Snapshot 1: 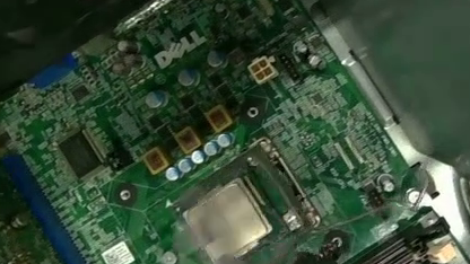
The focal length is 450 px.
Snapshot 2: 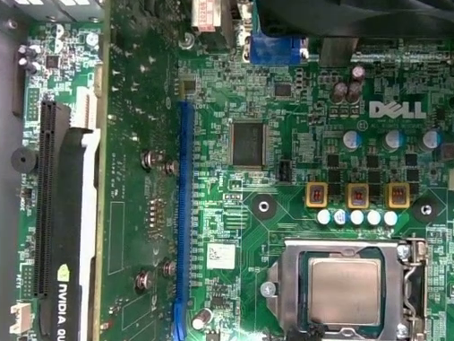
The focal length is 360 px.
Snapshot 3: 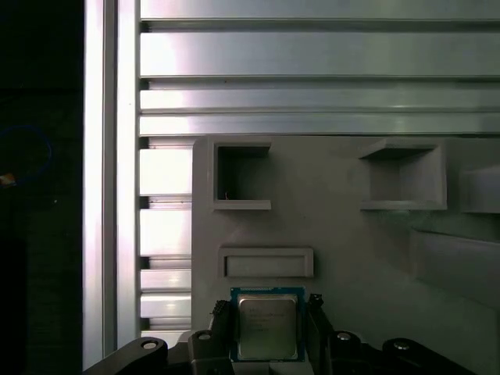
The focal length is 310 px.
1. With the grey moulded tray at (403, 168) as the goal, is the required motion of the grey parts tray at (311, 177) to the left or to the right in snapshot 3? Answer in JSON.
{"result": "right"}
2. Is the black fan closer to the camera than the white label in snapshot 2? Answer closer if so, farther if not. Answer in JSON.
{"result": "closer"}
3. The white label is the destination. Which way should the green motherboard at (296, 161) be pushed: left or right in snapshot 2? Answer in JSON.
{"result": "left"}
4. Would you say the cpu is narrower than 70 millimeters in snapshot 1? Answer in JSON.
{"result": true}
